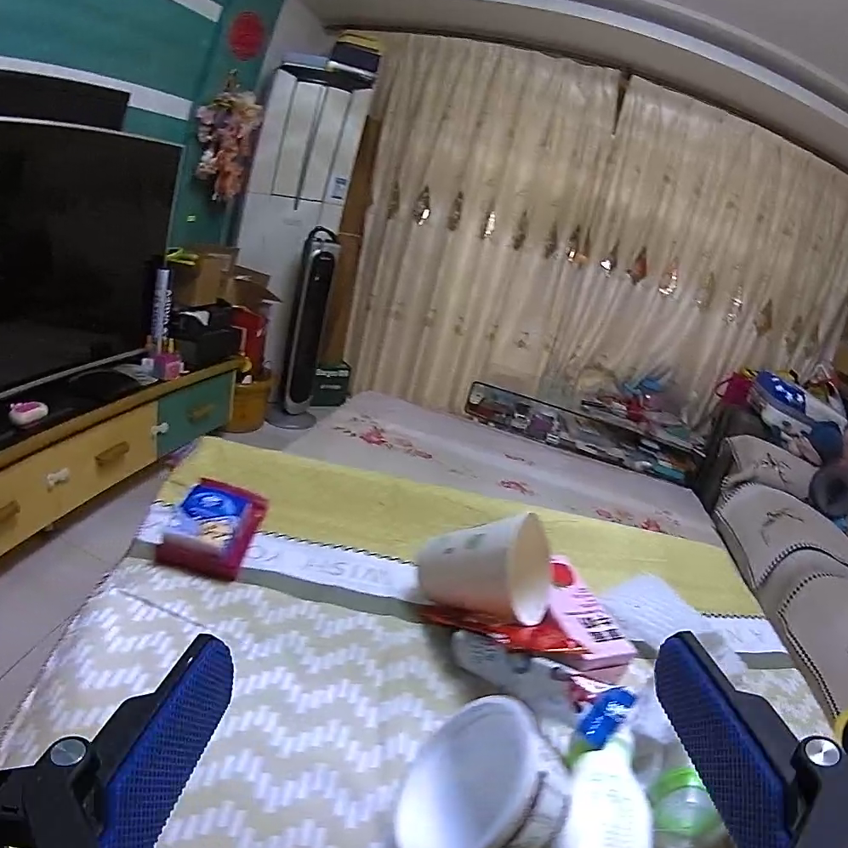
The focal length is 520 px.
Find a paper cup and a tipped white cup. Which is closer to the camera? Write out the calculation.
Paper cup: pixel (490, 568), depth ~ 34.6 cm
Tipped white cup: pixel (477, 789), depth ~ 21.5 cm
Comparison: 21.5 < 34.6
Closer: tipped white cup
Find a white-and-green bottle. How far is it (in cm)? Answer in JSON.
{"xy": [600, 832], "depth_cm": 19.8}
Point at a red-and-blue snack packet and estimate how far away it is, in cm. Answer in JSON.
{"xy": [213, 526], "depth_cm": 37.6}
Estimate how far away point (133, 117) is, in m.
1.35
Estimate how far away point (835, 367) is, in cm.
210.8
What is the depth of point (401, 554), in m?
0.45
